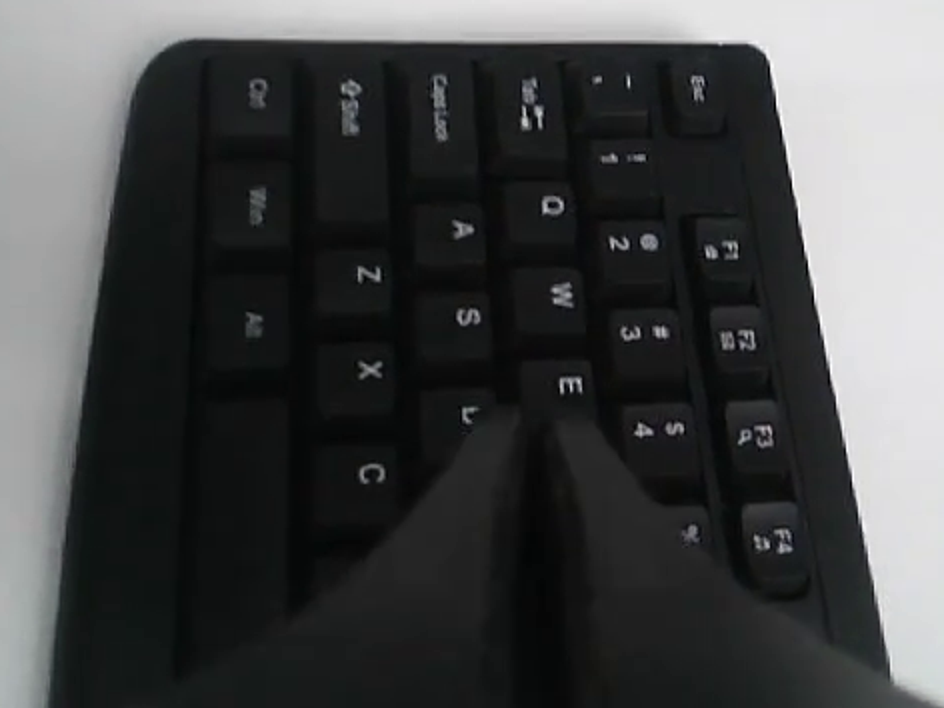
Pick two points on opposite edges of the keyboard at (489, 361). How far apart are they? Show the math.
Actual span: about 14.3 cm
Endpoints: (83, 413), (817, 320)
Span in the image = sqrt((817 - 83)^2 + (413 - 320)^2) = 740 px
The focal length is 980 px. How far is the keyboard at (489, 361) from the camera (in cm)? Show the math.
Depth = focal length * actual span / span in the image = 980 * 14.3 / 740 = 18.9 cm
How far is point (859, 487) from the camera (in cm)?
21.4
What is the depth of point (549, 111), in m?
0.210
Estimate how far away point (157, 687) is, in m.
0.163
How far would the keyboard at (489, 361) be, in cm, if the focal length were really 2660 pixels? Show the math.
Depth = focal length * actual span / span in the image = 2660 * 14.3 / 740 = 51.4 cm
